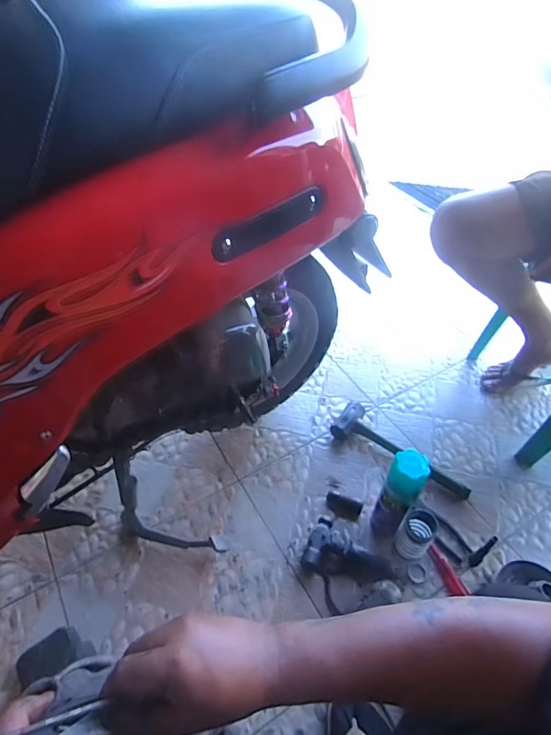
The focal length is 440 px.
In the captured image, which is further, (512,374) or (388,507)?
(512,374)

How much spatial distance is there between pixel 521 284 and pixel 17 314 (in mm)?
1015

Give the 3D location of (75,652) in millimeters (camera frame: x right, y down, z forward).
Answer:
(-343, 489, 758)

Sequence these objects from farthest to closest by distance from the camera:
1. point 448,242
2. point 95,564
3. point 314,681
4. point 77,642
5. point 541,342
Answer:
point 541,342 → point 448,242 → point 95,564 → point 77,642 → point 314,681

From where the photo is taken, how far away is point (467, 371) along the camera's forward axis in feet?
4.15

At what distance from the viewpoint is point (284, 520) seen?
94.0cm

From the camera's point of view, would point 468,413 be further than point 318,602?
Yes

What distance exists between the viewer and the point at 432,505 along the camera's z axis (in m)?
0.96

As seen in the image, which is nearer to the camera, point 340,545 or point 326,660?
point 326,660

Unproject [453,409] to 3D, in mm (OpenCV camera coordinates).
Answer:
(468, 111, 1159)

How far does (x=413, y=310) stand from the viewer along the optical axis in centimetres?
134.9

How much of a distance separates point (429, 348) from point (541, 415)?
0.34 m

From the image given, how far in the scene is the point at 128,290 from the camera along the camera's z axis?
0.45 m

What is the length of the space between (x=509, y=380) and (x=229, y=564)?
2.845 feet

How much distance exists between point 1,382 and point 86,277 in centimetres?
13.5

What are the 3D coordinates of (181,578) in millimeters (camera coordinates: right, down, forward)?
(-180, 405, 850)

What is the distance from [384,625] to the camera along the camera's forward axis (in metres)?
0.35

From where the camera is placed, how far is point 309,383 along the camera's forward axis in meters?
1.21

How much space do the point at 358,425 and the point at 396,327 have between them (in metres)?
0.39

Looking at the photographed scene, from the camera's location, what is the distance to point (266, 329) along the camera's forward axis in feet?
2.63

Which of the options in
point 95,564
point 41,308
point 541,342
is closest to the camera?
point 41,308

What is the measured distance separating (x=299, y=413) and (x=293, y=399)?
0.05 meters

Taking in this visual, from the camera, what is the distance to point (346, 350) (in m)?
1.29
